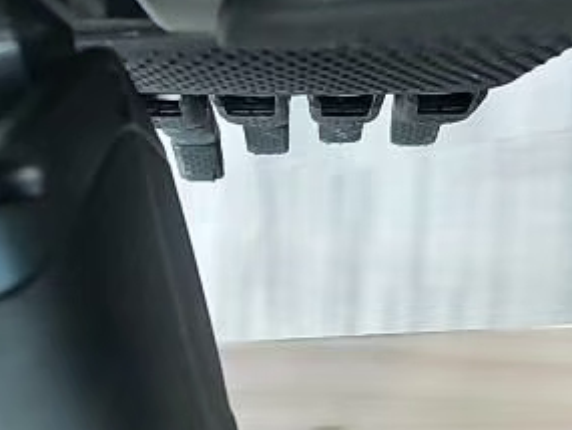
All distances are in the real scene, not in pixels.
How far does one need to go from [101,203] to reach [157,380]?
18 mm

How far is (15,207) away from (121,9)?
24 millimetres

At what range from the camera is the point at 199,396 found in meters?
0.07

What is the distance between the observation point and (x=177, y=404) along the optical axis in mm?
62

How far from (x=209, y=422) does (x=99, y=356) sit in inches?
0.82

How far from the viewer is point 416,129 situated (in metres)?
0.13

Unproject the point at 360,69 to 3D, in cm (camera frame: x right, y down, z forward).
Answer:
(1.0, -2.0, 8.4)

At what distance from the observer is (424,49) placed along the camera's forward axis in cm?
7.2

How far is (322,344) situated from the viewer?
16.6 centimetres

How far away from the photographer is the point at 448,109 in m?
0.12

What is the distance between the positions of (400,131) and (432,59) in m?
0.06

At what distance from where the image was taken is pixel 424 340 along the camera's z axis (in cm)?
17.5

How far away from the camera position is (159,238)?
6.1 cm

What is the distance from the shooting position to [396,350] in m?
0.17

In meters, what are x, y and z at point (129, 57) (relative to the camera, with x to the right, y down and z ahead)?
(-0.018, -0.019, 0.075)

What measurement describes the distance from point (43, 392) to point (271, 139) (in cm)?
10.0

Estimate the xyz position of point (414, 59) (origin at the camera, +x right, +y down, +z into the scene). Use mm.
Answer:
(16, -20, 78)
